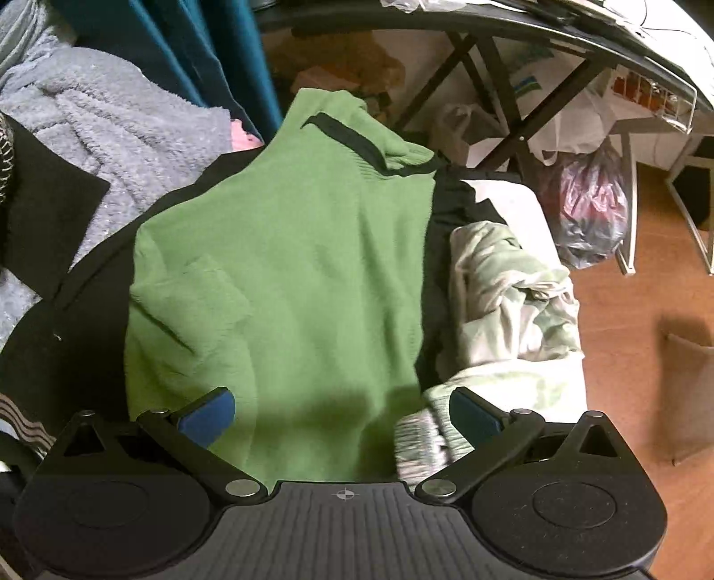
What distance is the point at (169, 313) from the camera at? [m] about 0.17 m
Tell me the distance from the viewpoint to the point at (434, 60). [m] about 0.70 m
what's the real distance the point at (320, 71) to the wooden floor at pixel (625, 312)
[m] about 1.07 m
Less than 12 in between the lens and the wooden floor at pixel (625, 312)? no
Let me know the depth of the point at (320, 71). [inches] about 24 in
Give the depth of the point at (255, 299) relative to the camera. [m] about 0.20 m
